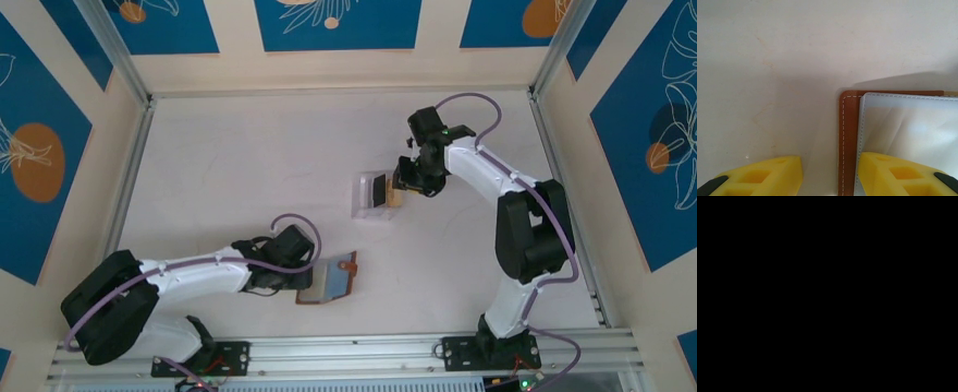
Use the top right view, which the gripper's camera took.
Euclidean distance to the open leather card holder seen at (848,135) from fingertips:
23 mm.
